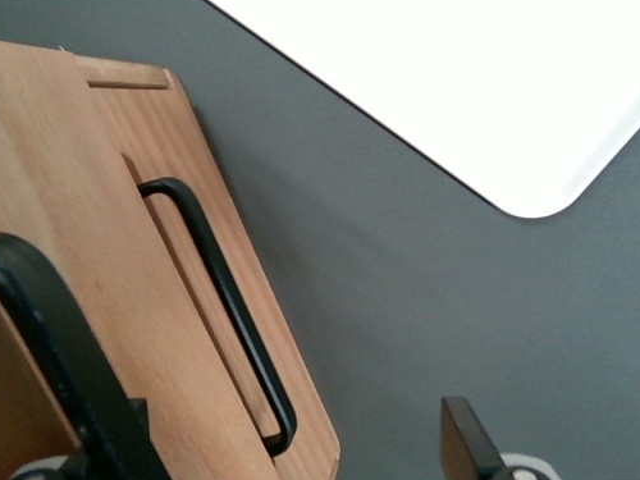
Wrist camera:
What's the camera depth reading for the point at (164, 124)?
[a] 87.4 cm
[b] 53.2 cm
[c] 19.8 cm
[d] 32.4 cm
[d]
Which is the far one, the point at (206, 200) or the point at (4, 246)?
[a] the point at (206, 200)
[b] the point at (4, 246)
[a]
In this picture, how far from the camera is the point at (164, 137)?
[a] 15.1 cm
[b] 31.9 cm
[b]
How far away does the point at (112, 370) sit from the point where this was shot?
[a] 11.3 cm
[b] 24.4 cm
[a]
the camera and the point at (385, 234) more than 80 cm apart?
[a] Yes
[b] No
[b]
